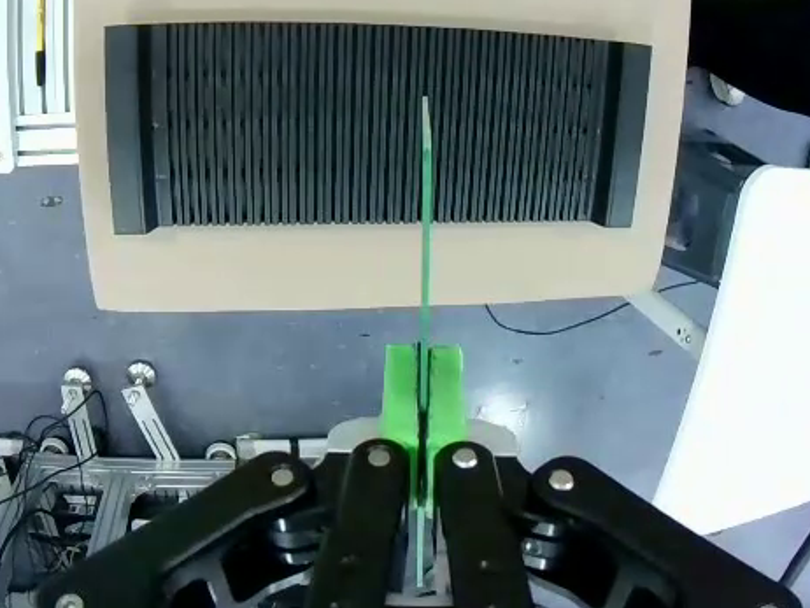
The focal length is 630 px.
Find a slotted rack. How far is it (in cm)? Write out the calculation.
Location: (253, 127)
Endpoints: (379, 25), (379, 223)
Size in the image = 223 - 25 = 198 px
Actual size ~ 17.8 cm
Distance = focal length * actual size / size in the image = 630 * 17.8 / 198 = 56.6 cm
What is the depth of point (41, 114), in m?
0.624
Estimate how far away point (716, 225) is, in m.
1.249
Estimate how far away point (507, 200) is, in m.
0.588
